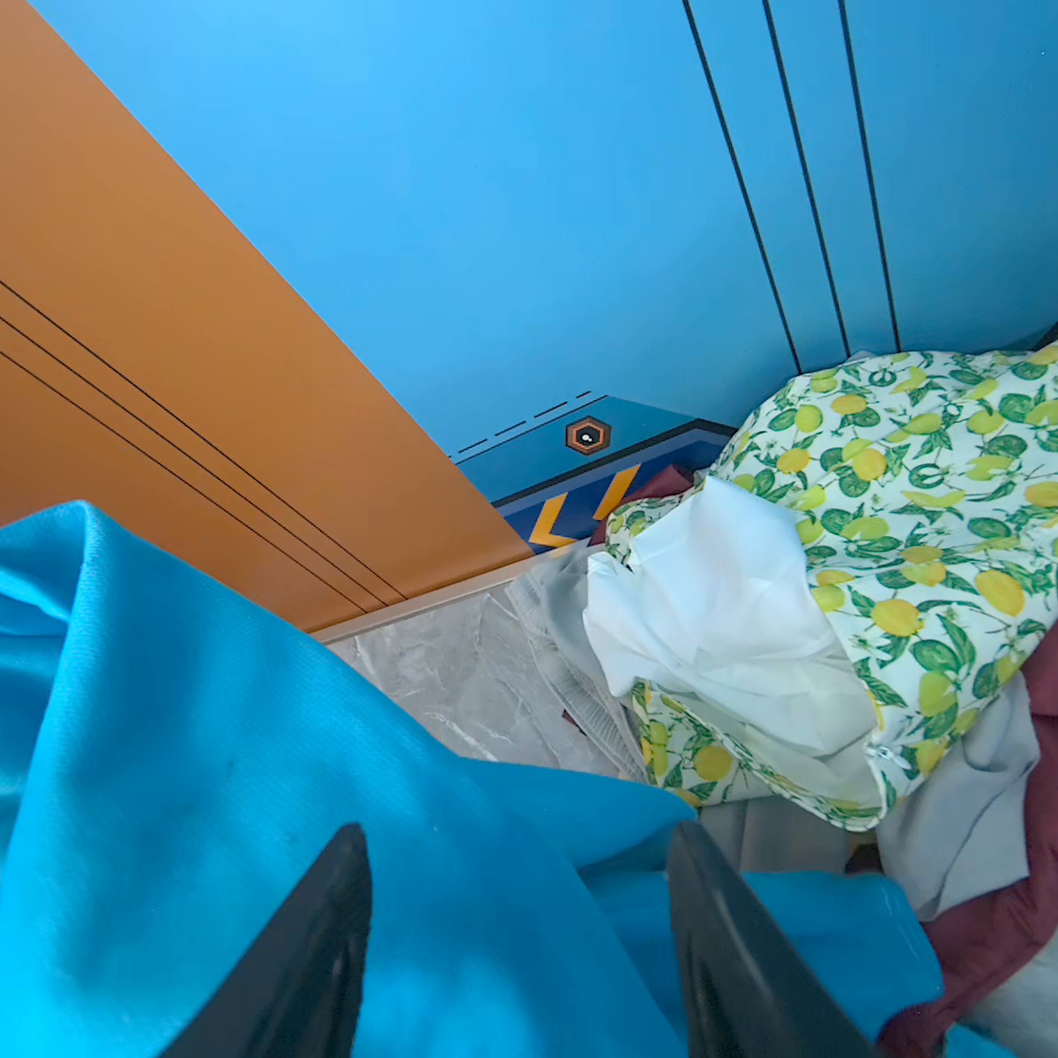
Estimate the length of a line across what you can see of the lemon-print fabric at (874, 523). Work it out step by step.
Real span ≈ 24.2 cm
Edges: (743, 425), (1035, 644)
Span in pixels = √((1035 − 743)² + (644 − 425)²) = 365 px
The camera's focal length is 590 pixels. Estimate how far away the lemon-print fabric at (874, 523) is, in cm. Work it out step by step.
Distance = focal length × real span ÷ span in pixels = 590 × 24.2 ÷ 365 = 39.1 cm
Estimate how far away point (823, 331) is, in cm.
47.4
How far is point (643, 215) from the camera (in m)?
0.416
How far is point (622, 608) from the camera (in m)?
0.467
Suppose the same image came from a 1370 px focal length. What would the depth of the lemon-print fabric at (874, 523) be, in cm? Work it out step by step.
Distance = focal length × real span ÷ span in pixels = 1370 × 24.2 ÷ 365 = 90.8 cm
